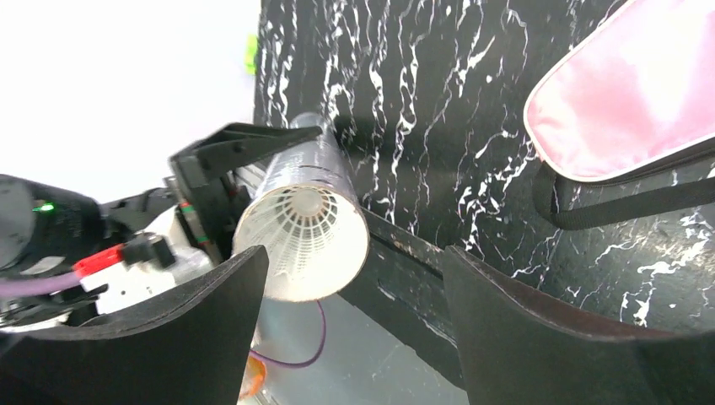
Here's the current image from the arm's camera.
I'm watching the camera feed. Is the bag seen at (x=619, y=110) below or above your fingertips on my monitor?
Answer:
above
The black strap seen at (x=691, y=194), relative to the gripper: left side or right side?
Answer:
right
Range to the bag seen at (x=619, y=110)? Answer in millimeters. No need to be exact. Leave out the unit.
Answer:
273
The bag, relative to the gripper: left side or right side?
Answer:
right
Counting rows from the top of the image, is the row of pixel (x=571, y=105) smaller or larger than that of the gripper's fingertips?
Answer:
smaller
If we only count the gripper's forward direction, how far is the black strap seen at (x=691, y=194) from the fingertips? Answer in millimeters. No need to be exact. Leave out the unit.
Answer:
97
